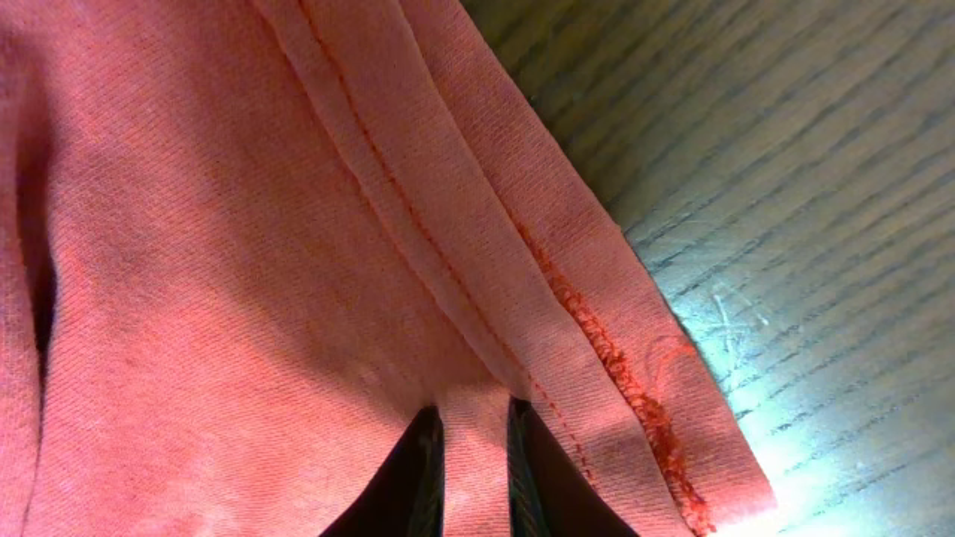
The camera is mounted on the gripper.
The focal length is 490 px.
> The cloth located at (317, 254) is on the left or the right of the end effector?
left
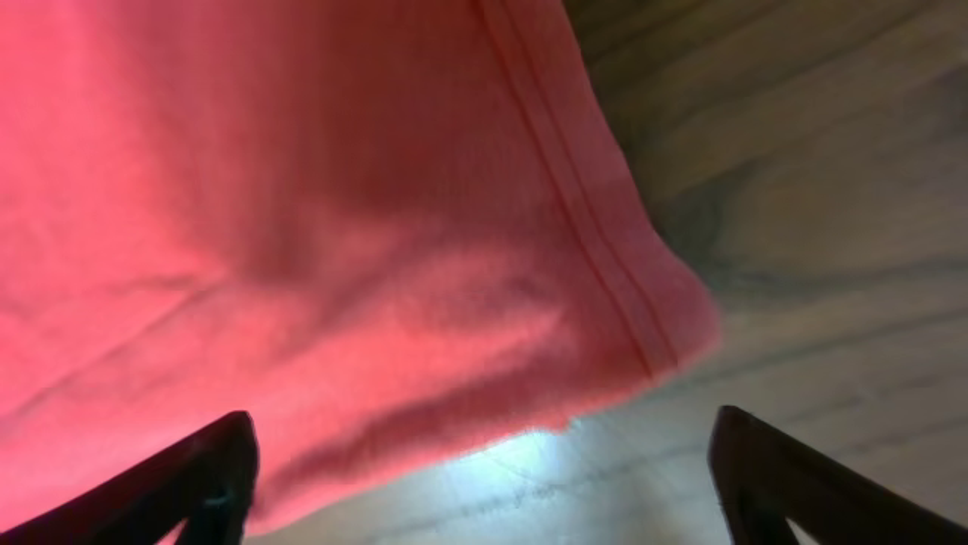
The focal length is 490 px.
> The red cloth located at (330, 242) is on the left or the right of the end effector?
left
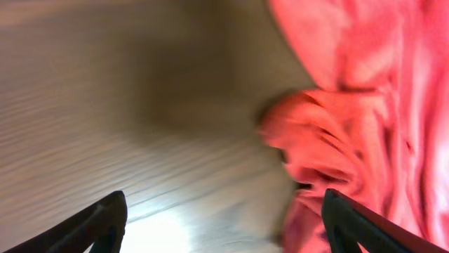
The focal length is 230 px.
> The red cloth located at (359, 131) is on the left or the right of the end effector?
right
